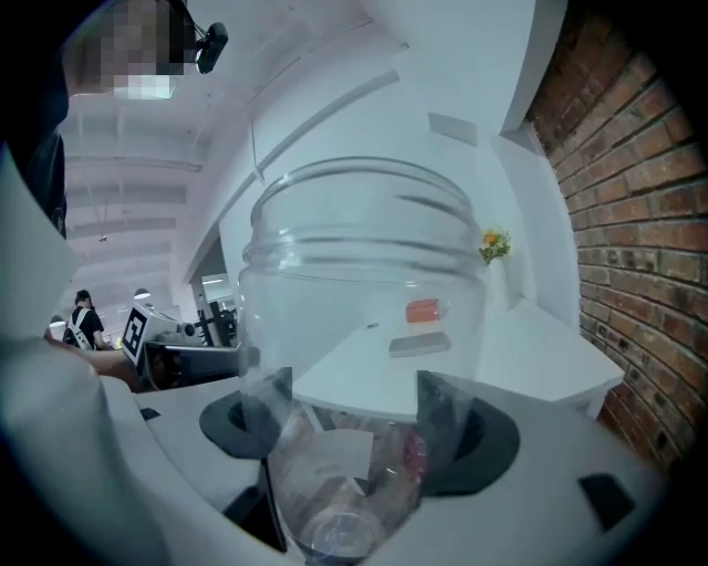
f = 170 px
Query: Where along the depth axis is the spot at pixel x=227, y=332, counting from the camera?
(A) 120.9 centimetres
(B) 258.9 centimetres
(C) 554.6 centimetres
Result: B
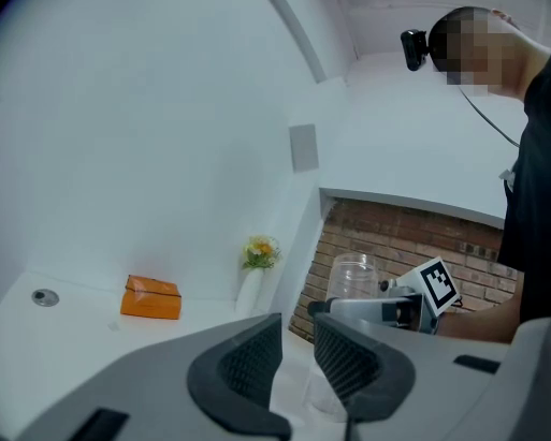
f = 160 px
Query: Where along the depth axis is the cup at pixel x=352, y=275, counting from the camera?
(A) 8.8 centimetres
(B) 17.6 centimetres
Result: B
